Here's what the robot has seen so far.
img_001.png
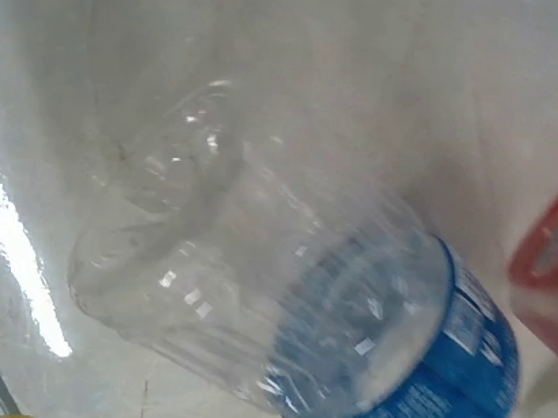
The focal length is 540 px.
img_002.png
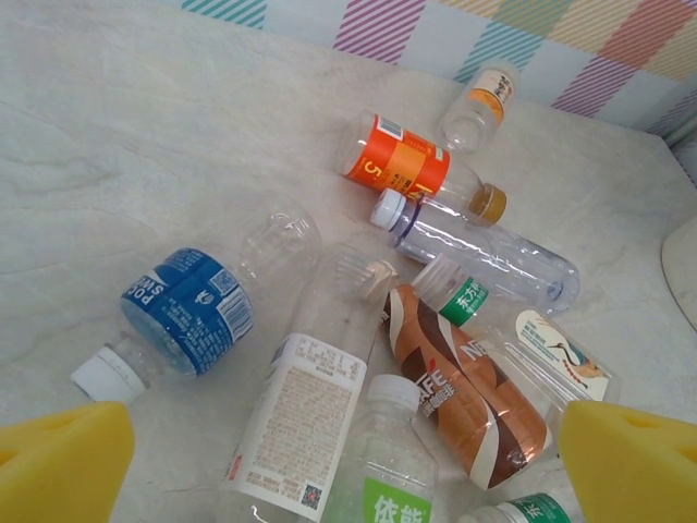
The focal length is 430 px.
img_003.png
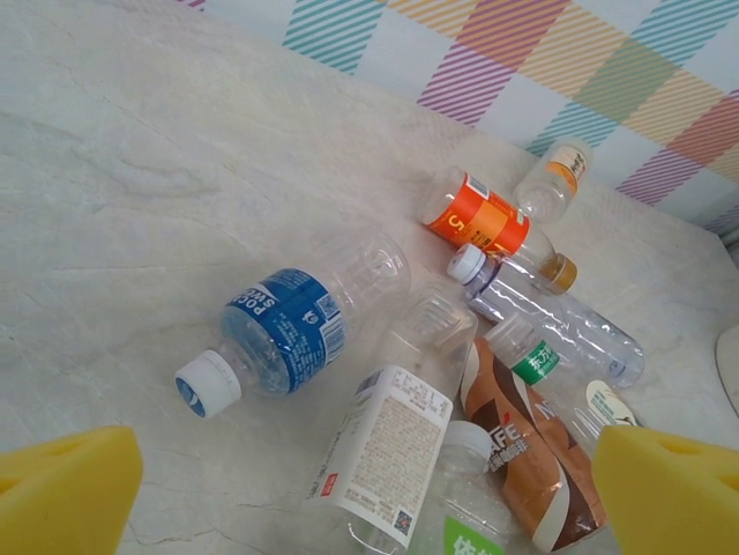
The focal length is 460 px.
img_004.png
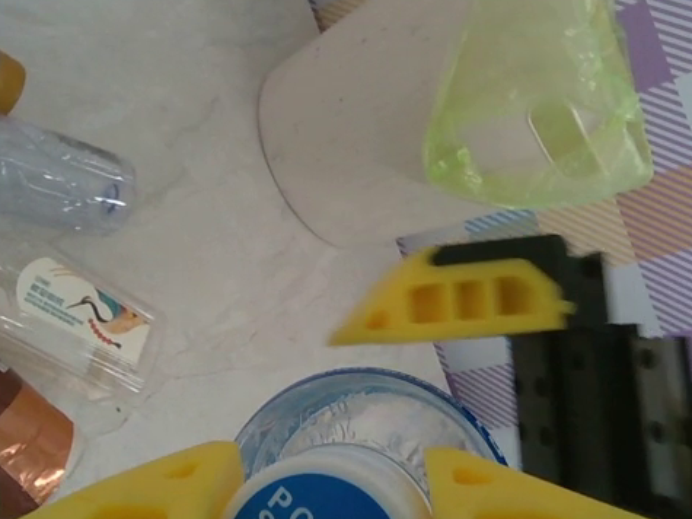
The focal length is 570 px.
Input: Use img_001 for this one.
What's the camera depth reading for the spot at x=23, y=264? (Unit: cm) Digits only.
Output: 15.3
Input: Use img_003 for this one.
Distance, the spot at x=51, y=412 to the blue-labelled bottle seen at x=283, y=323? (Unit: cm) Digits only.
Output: 12.5
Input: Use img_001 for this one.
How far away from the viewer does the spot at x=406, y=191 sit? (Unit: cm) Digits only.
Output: 17.1
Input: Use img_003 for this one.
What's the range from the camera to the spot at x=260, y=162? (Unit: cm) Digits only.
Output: 38.4
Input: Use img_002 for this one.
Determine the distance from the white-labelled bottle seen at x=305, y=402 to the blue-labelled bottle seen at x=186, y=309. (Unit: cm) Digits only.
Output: 7.6
